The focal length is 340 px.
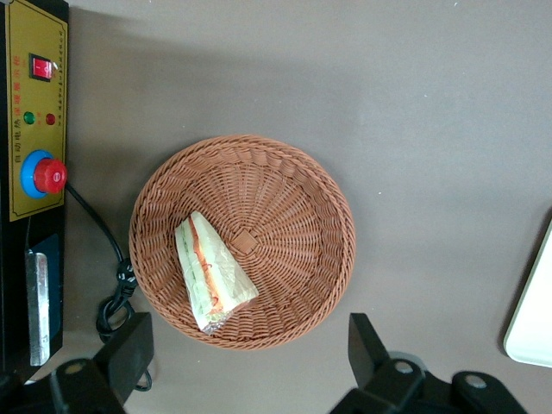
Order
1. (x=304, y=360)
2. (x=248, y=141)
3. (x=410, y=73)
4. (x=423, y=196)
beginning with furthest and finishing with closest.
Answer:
(x=304, y=360) → (x=423, y=196) → (x=410, y=73) → (x=248, y=141)

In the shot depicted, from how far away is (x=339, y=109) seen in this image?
44.5 centimetres

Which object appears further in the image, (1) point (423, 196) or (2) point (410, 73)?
(1) point (423, 196)

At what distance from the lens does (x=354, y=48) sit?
1.406 feet

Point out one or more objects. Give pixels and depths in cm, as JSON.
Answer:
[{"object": "sandwich", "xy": [212, 271], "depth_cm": 40.1}, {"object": "red button", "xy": [49, 175], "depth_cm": 38.6}]

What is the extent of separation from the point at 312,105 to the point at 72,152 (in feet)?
1.097

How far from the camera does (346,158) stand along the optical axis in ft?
1.508

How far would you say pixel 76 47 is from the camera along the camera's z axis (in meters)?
0.428

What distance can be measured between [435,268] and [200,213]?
1.158 ft

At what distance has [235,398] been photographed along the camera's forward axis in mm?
550

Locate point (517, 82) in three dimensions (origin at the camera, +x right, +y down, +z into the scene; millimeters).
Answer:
(315, -170, 438)

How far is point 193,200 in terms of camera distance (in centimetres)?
46.0

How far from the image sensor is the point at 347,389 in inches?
21.51

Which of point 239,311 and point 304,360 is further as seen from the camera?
point 304,360

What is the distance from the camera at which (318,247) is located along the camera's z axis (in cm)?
47.5

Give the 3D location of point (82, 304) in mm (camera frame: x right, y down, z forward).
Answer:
(-301, 142, 510)

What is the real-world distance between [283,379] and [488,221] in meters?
0.399

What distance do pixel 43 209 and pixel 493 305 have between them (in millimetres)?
649
